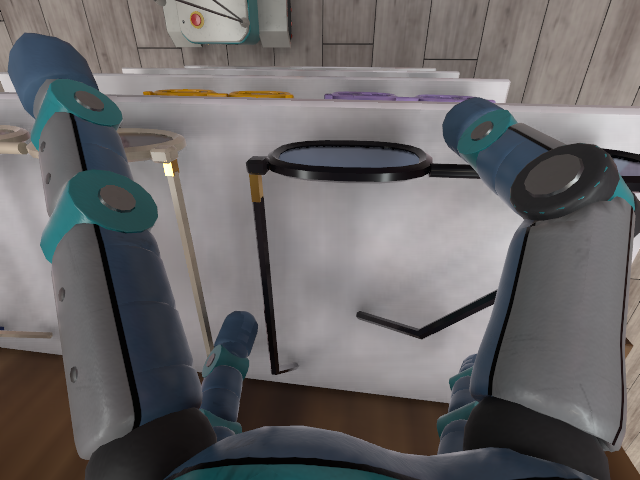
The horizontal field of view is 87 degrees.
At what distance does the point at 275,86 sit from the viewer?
32.1 cm

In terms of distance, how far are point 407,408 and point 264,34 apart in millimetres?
1300

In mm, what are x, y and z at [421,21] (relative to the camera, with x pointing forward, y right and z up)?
(1202, 361, 777)

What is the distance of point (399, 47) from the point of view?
1.248 metres

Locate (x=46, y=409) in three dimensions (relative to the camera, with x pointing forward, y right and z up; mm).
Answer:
(201, -163, -101)

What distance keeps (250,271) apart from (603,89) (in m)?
1.590

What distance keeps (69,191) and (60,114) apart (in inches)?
0.89

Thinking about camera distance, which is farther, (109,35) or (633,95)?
(109,35)

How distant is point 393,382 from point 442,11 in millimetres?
1372

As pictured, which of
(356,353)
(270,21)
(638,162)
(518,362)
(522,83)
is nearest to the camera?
(518,362)

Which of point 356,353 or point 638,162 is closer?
point 638,162

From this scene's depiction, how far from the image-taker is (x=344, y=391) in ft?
0.700

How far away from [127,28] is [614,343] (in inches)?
69.05

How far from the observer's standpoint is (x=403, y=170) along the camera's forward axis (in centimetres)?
10.3

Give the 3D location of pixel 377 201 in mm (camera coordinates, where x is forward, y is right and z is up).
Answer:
(151, 26, 17)

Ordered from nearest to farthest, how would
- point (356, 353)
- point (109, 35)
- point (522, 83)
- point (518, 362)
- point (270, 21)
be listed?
point (518, 362) < point (356, 353) < point (270, 21) < point (522, 83) < point (109, 35)

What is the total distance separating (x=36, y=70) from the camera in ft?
0.230

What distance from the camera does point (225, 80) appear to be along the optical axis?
325mm

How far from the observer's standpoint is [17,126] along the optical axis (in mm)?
158

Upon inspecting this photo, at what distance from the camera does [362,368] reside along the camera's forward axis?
201 millimetres

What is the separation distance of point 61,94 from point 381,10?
140.8 cm

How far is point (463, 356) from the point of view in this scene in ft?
0.609

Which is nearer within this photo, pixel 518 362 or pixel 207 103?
pixel 518 362
